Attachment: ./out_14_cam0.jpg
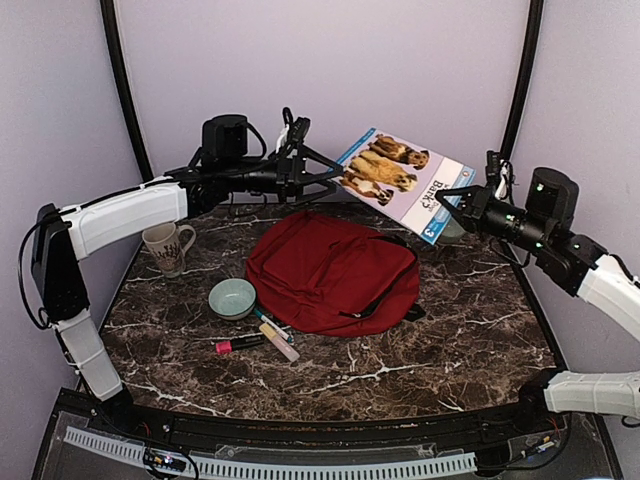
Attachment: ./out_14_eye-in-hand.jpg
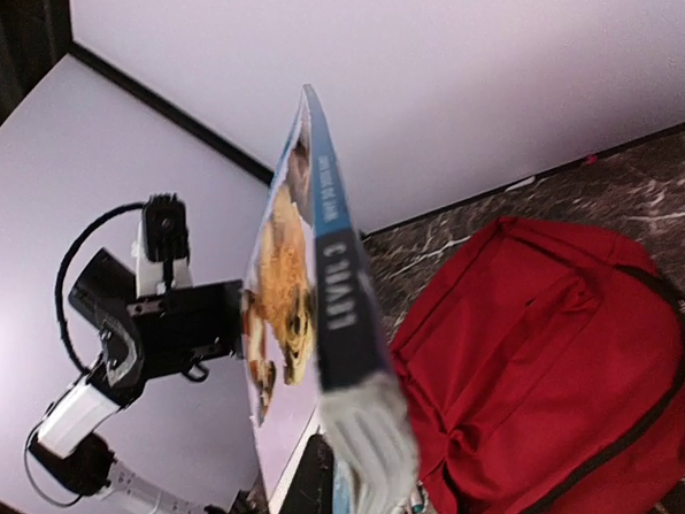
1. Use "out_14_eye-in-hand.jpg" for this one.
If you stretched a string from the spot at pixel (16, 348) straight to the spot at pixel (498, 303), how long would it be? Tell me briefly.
Around 89.6 centimetres, point to point.
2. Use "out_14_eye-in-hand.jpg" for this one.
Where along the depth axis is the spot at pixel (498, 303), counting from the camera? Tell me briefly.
Somewhere near 47.3 centimetres.
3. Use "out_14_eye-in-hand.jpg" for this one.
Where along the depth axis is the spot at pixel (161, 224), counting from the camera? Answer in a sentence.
Its depth is about 29.1 centimetres.
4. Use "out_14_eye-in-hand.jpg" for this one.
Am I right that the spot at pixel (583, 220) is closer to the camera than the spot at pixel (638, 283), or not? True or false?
False
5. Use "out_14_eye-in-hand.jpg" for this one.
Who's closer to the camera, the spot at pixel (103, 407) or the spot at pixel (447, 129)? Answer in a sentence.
The spot at pixel (103, 407) is closer.
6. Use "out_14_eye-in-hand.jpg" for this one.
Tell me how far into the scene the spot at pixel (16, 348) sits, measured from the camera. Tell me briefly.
Close to 60.9 centimetres.
